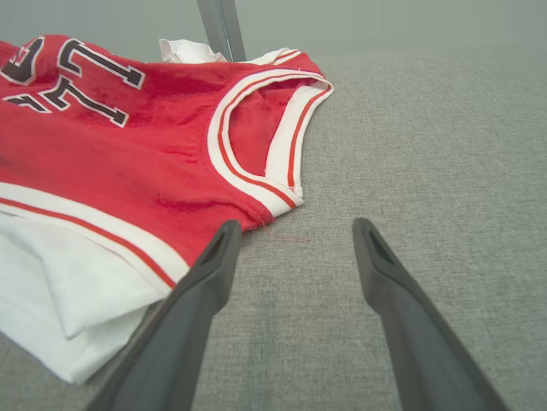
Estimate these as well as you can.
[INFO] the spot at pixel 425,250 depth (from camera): 138 millimeters
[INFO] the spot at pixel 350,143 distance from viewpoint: 196 millimeters
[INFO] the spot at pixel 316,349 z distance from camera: 118 millimeters
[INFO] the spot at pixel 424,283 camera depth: 128 millimeters
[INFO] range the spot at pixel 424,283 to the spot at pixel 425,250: 18 millimeters
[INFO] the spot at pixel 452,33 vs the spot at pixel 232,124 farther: the spot at pixel 452,33
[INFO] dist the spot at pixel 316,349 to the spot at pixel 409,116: 182 millimeters
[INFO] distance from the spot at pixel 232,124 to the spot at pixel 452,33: 562 millimeters
